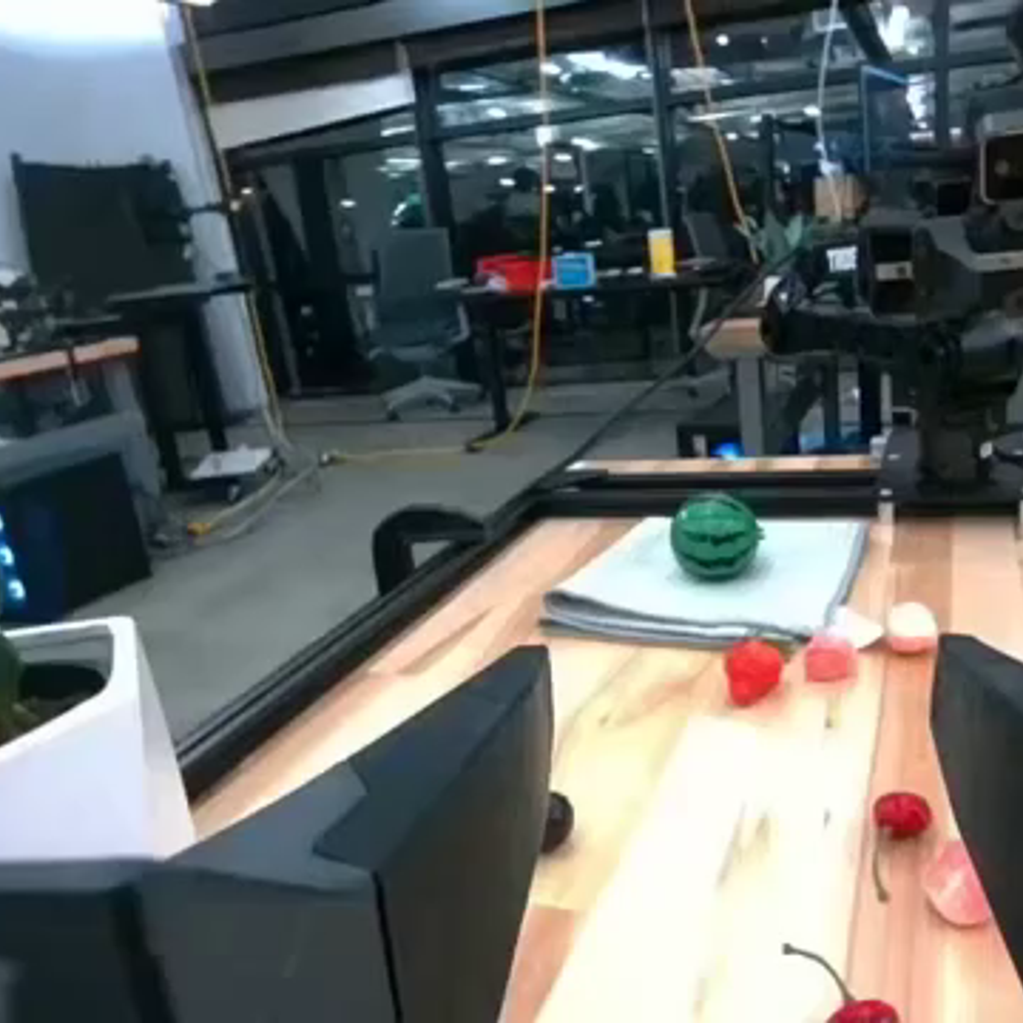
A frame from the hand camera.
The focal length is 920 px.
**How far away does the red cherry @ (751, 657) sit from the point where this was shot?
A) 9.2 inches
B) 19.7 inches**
B

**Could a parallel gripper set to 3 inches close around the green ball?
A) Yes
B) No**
A

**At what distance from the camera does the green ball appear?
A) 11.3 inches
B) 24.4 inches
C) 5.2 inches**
B

